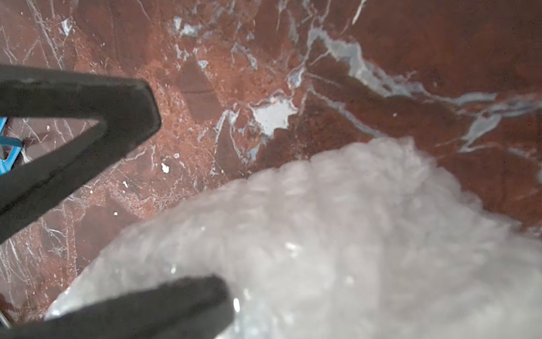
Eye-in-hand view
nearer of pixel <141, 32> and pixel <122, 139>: pixel <122, 139>
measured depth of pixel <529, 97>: 108 mm
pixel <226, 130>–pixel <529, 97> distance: 114 mm
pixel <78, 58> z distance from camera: 224 mm
